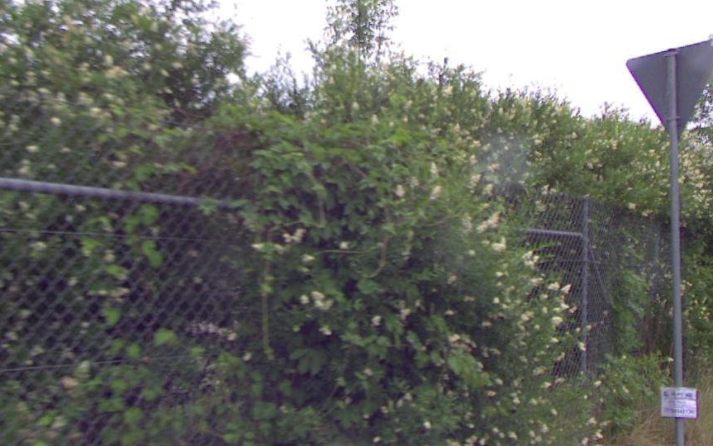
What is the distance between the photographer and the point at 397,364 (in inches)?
162

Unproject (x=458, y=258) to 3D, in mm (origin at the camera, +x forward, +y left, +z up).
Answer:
(4215, -505, -172)

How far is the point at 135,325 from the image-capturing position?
410 cm

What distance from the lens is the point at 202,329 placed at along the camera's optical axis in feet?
14.6

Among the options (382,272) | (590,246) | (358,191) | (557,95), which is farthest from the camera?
(557,95)

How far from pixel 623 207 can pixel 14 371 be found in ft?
19.1

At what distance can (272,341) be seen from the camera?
4.14 metres

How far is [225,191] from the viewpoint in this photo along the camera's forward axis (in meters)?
3.89

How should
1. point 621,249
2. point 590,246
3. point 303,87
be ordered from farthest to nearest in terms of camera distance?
point 621,249 → point 590,246 → point 303,87

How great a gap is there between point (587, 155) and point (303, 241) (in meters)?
3.68

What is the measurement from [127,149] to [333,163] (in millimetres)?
989

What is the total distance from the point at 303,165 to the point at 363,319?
76cm

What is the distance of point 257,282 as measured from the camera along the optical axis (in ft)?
12.0

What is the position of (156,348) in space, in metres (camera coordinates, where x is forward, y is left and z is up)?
(3.90, 0.98, -0.59)

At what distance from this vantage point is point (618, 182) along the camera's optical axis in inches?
289

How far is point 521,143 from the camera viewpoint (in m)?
6.56

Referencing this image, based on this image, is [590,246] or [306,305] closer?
[306,305]

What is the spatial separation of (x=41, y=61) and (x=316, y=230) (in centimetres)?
152

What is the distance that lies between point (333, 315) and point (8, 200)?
4.92 ft

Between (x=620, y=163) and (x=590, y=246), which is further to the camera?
(x=620, y=163)

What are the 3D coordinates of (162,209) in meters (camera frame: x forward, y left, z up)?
(3.85, 0.93, 0.06)

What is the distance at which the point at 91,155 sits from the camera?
11.2ft

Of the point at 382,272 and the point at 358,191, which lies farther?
the point at 358,191
